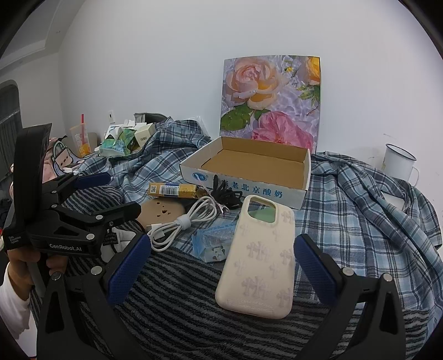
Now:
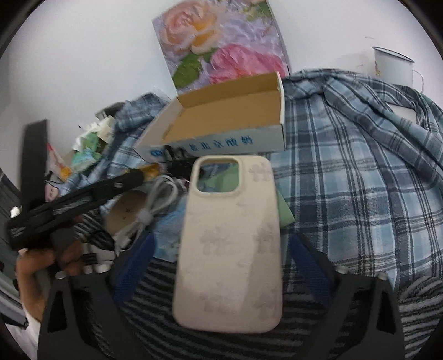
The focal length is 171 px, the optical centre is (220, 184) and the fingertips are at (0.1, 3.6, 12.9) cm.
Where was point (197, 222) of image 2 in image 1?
[245, 235]
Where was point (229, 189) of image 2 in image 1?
[268, 221]
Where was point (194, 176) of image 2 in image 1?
[247, 205]
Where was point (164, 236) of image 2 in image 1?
[209, 240]
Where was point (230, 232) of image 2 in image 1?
[266, 247]
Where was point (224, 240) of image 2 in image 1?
[262, 251]
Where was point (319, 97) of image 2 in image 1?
[333, 177]
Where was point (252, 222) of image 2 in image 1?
[280, 245]
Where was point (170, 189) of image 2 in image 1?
[210, 209]
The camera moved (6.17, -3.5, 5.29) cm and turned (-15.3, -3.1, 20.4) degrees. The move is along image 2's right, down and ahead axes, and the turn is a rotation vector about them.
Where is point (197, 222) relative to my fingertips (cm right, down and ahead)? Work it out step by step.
Match in image 1: (245, 235)
Lens distortion: small
Corrected for the turn = (245, 235) rotated by (15.3, 3.1, -20.4) degrees = (261, 176)
Disparity in x = 261 - 197 = 64 px
Pixels from centre = 261 - 220 = 41 px
Depth = (focal length · move right - pixels from centre · move ahead) / disparity = (171 · 6.17 - 41 · 5.29) / 64 = (1055.07 - 216.89) / 64 = 838.18 / 64 = 13.1 cm
Right of the camera = (x - centre x) · depth / focal length = (197 - 220) · 13.1 / 171 = -1.8 cm
Down from the camera = (y - centre y) · depth / focal length = (222 - 184) · 13.1 / 171 = 2.9 cm
Offset = (right, down, depth) - fingertips = (-1.8, 2.9, 13.1) - (0.1, 3.6, 12.9) = (-1.9, -0.7, 0.2) cm
Would the fingertips close on that exact spot? yes
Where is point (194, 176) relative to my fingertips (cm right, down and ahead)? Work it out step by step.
Match in image 1: (247, 205)
Lens distortion: small
Corrected for the turn = (247, 205) rotated by (15.3, 3.1, -20.4) degrees = (254, 147)
Disparity in x = 254 - 194 = 60 px
Pixels from centre = 254 - 220 = 34 px
Depth = (focal length · move right - pixels from centre · move ahead) / disparity = (171 · 6.17 - 34 · 5.29) / 60 = (1055.07 - 179.86) / 60 = 875.21 / 60 = 14.6 cm
Right of the camera = (x - centre x) · depth / focal length = (194 - 220) · 14.6 / 171 = -2.2 cm
Down from the camera = (y - centre y) · depth / focal length = (176 - 184) · 14.6 / 171 = -0.7 cm
Offset = (right, down, depth) - fingertips = (-2.2, -0.7, 14.6) - (0.1, 3.6, 12.9) = (-2.3, -4.3, 1.7) cm
Would the fingertips close on that exact spot? no
